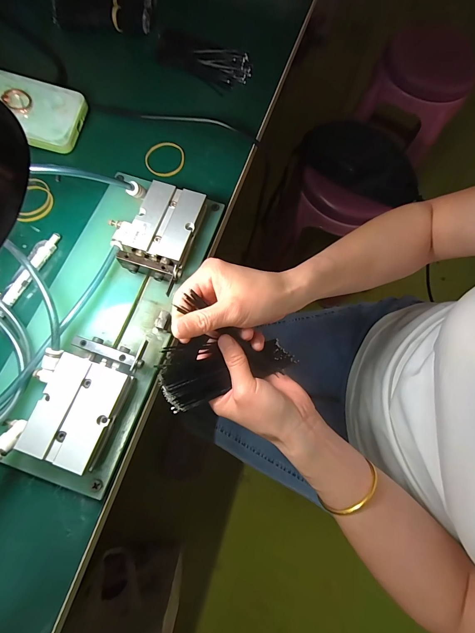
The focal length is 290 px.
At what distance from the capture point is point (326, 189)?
68.7cm

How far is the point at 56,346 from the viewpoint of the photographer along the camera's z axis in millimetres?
228

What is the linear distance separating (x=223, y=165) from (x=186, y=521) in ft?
3.101

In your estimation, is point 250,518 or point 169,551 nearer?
point 169,551

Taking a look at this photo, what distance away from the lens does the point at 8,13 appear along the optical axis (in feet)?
1.243

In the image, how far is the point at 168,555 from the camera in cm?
76.7

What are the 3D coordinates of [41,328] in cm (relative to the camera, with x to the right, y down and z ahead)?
(-16.6, 1.0, 24.4)

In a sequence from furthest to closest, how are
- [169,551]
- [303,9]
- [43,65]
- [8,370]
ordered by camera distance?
[169,551], [303,9], [43,65], [8,370]

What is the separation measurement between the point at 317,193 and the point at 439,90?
0.538 meters

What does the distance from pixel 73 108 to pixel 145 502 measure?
0.914 metres

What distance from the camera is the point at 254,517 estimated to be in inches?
37.27

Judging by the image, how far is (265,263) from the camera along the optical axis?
3.289 ft

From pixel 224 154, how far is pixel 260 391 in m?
0.260

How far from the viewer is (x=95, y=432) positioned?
0.209 metres

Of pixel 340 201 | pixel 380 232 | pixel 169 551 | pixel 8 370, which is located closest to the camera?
pixel 8 370

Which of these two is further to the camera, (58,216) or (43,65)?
(43,65)

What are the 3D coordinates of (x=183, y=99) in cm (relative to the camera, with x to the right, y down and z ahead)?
(-6.7, -26.7, 35.4)

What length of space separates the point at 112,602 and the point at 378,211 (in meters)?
1.044

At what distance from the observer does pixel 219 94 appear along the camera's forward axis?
0.355 m

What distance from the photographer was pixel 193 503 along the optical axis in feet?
2.907

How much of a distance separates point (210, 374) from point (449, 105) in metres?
1.106

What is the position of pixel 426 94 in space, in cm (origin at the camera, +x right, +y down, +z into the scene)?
(54.4, -63.7, 82.5)

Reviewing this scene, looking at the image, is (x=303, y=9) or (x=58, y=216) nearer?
(x=58, y=216)
